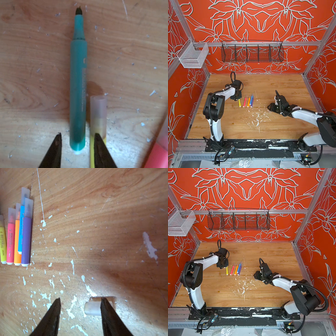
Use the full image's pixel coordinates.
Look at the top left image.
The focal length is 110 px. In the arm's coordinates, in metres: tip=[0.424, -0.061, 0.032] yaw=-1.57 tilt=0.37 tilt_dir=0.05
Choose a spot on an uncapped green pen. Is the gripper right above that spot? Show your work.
Uncapped green pen: pixel (78, 85)
Spot straight below the gripper: (74, 137)
Offset right in the picture ~ 0.003 m
Offset up in the picture ~ 0.045 m
Picture right, in the arm's axes = (cos(yaw), sin(yaw)) = (cos(-1.57), sin(-1.57)) = (0.001, -1.000)
Picture up, in the arm's axes = (-sin(yaw), cos(yaw)) = (1.000, 0.001)
Move = offset right * picture right + offset up * picture up = 0.003 * (0.001, -1.000) + 0.045 * (1.000, 0.001) = (0.045, -0.003) m
Goal = tip + move = (0.424, -0.061) + (0.045, -0.003) = (0.469, -0.064) m
Distance to move = sqrt(0.045**2 + (-0.003)**2) = 0.045 m
Lined up (within 0.02 m)? 0.045 >= 0.02, so no
